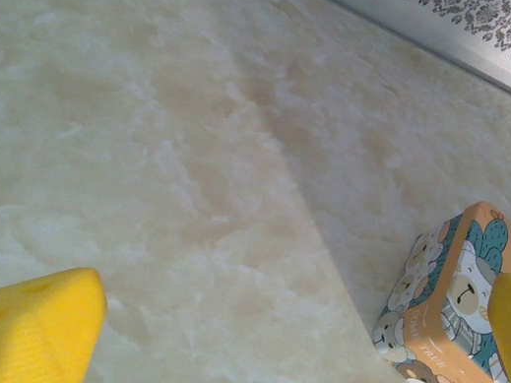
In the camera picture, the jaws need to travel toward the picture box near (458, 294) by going down.
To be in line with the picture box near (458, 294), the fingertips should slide 10.2 cm to the right.
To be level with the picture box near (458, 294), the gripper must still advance 10.9 cm.
